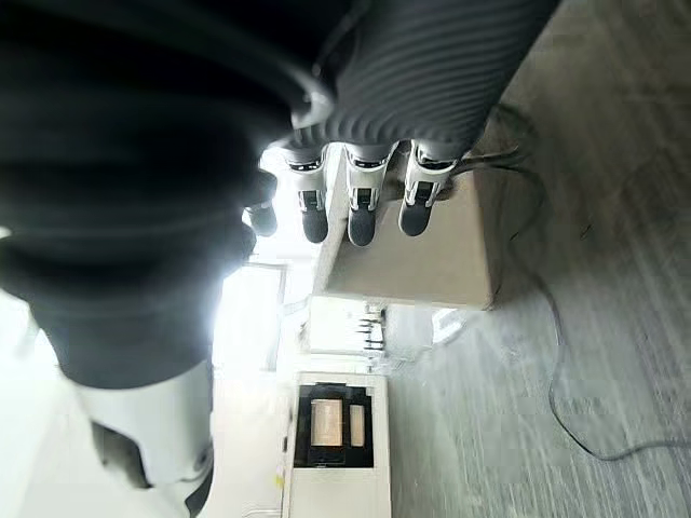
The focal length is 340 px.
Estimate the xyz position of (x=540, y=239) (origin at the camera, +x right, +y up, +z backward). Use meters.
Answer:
(0.688, 0.123, -1.081)

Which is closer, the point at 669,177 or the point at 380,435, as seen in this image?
the point at 669,177

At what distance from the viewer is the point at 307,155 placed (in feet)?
0.487

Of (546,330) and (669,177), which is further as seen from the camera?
(546,330)

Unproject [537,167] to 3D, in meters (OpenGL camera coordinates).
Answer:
(0.709, 0.372, -1.131)

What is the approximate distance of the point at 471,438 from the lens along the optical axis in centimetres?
135.0

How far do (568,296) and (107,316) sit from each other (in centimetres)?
113.6

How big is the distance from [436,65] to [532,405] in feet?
4.016

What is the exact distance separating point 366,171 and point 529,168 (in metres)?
1.265

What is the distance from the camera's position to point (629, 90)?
806mm

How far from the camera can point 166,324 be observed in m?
0.077

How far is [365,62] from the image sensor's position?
71mm

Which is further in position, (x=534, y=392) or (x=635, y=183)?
(x=534, y=392)

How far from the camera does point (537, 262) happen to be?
1.081 metres

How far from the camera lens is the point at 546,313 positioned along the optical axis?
1.015 m

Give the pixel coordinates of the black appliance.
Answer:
(329,426)

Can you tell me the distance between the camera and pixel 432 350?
178.3cm

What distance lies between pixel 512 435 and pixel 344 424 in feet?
4.015
